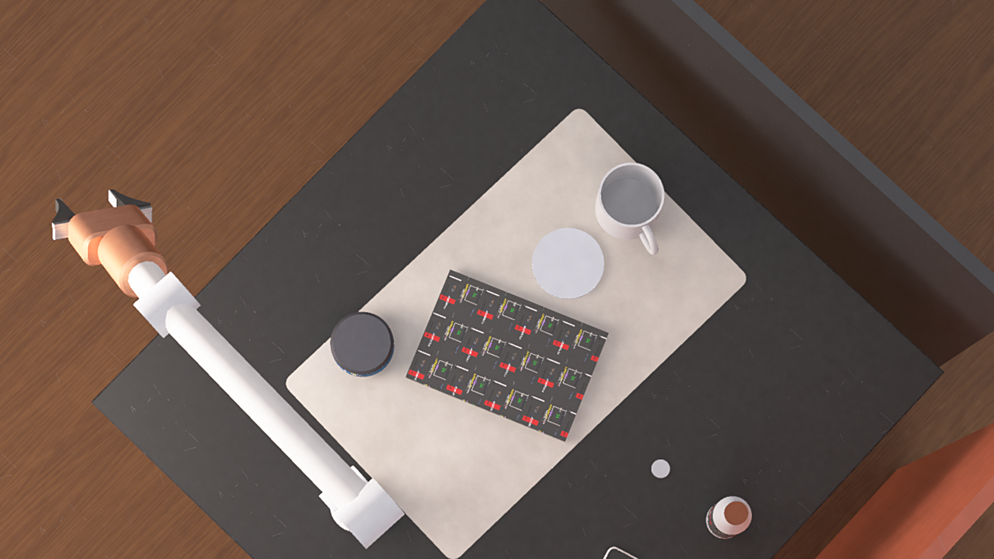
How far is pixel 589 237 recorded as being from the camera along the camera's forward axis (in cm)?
323.4

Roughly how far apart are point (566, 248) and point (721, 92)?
0.316 m

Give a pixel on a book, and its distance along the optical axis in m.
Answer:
(507, 355), 3.200 m

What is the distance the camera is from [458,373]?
319.5 centimetres

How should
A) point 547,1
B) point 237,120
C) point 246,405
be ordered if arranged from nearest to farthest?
point 246,405 < point 547,1 < point 237,120

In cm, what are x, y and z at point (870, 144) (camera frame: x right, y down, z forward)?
(64.7, -23.4, 412.1)

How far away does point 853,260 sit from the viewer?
3.475 metres

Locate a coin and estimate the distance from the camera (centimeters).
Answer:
(660,468), 318.6 centimeters

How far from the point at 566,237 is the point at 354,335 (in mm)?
318

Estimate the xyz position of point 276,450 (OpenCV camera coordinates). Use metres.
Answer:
(-0.296, 0.230, 3.188)

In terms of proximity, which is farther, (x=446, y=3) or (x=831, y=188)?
(x=446, y=3)

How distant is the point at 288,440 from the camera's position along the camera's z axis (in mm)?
2643

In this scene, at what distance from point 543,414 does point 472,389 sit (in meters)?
0.101

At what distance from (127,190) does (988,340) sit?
4.919 ft

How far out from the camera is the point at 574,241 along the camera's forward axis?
3.233 meters

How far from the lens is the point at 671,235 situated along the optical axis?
10.628ft

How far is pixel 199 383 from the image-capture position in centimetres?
320.2

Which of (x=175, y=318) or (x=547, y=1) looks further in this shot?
(x=547, y=1)

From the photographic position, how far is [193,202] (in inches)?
161.23
